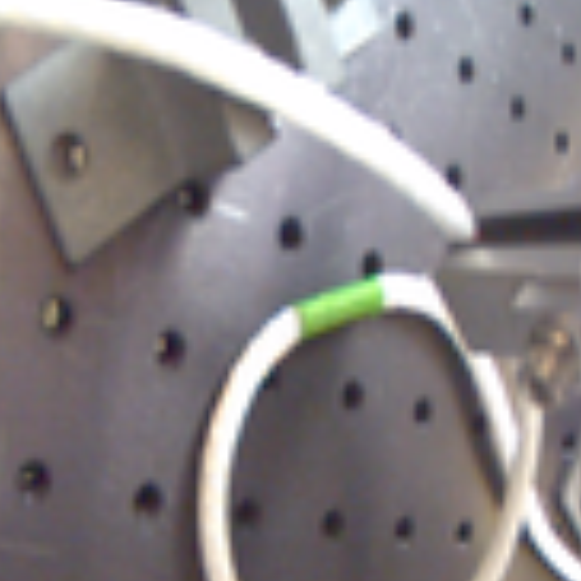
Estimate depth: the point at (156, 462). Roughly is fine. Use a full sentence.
In this image, the depth of the point at (156, 462) is roughly 136 millimeters.
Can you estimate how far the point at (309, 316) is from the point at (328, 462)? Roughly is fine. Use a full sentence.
The distance of the point at (328, 462) from the point at (309, 316) is about 30 millimeters.
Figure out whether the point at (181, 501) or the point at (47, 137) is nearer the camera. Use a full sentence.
Between the point at (47, 137) and the point at (181, 501), the lens is nearest to the point at (47, 137).
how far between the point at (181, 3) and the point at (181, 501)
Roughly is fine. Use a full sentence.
The straight-line distance between the point at (181, 3) and the point at (181, 501) is 77 millimeters.
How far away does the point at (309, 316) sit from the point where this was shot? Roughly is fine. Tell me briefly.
The point at (309, 316) is at a depth of 147 millimeters.
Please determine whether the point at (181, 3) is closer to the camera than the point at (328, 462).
yes
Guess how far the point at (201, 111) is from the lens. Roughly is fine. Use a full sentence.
As far as I can tell, the point at (201, 111) is 118 millimeters from the camera.
